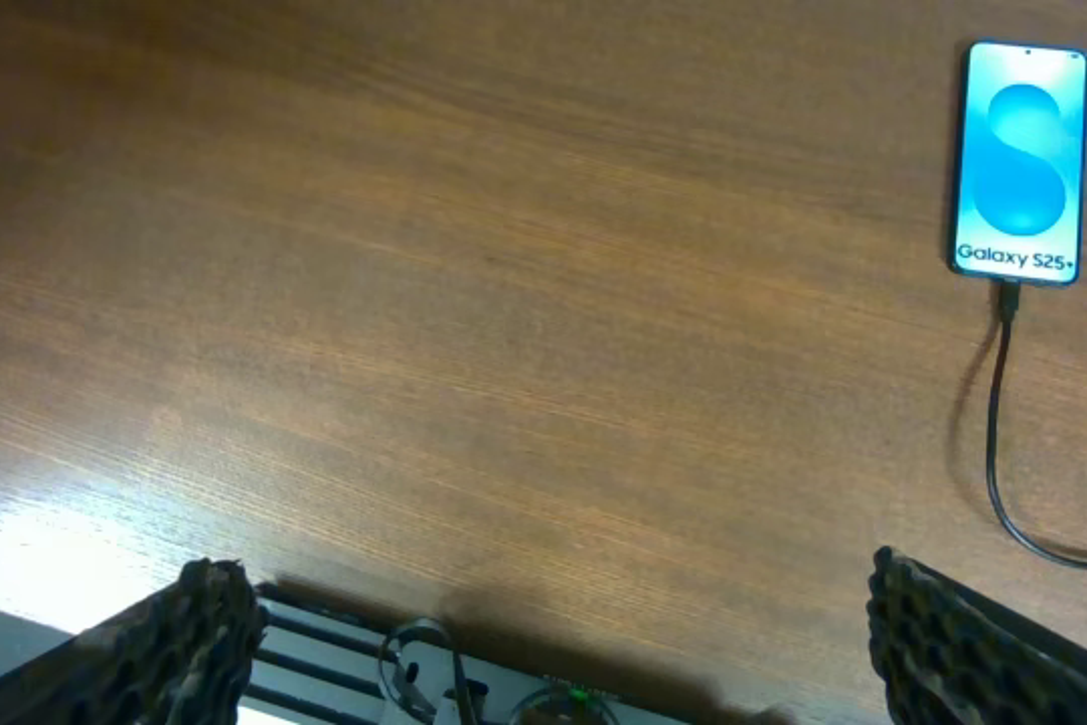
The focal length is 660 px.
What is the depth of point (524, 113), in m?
0.433
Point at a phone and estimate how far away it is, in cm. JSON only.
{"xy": [1021, 154], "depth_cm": 40.9}
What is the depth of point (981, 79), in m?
0.418
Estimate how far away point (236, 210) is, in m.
0.430
